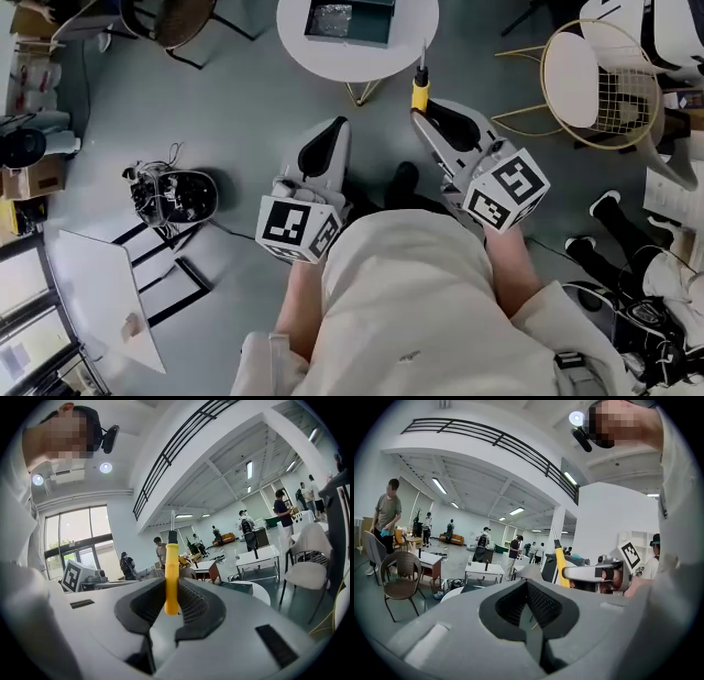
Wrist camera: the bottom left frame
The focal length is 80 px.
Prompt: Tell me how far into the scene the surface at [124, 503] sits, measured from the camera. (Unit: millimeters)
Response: Approximately 3927 mm.

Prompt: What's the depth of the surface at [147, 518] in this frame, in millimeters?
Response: 2795 mm, roughly.

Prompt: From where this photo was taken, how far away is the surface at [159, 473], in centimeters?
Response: The camera is 211.4 cm from the surface at [159, 473].

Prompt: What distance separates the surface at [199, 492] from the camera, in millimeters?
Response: Roughly 2703 mm from the viewpoint.

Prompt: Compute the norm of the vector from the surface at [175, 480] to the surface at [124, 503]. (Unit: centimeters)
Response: Straight line: 367.0 cm.

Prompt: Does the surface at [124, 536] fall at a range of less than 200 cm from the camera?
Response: nope

